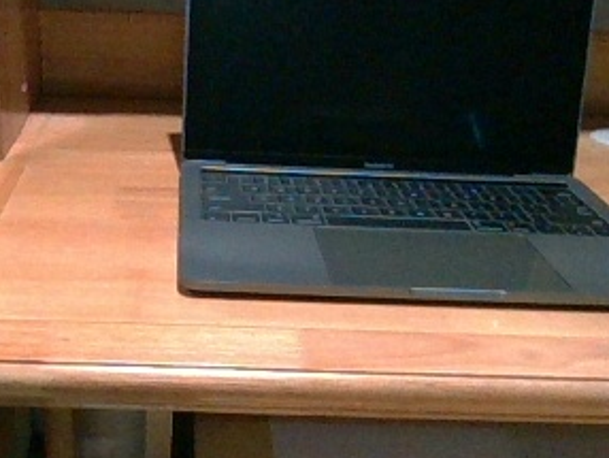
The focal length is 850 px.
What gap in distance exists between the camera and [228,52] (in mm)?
619

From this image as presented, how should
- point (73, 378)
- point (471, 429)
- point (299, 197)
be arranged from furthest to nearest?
point (299, 197), point (471, 429), point (73, 378)

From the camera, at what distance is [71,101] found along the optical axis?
2.450 ft

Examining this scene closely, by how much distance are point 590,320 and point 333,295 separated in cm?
13.2

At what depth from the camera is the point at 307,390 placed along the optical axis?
37.7 cm

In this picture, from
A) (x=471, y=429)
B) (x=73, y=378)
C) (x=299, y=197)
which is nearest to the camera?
(x=73, y=378)

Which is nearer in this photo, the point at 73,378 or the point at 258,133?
the point at 73,378

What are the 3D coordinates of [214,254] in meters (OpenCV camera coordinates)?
(-0.050, 0.014, 0.472)

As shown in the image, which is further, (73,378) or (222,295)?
(222,295)

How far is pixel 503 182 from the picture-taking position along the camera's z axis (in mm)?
632

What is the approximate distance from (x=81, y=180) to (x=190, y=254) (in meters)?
0.148

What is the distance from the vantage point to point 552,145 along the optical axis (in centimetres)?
67.1

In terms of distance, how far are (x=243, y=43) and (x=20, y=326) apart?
0.302 m

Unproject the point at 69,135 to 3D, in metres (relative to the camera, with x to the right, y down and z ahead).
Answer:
(-0.180, -0.072, 0.650)

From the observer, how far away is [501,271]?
48.6 centimetres

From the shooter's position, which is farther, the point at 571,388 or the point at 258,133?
the point at 258,133

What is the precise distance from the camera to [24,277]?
440 millimetres

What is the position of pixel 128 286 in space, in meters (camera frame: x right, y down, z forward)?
(-0.093, 0.030, 0.445)

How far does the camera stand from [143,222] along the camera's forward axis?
53.0 cm

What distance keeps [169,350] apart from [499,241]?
0.230 metres

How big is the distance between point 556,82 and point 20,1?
0.417 metres

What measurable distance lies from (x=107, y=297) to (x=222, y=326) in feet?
0.212

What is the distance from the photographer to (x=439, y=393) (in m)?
0.385
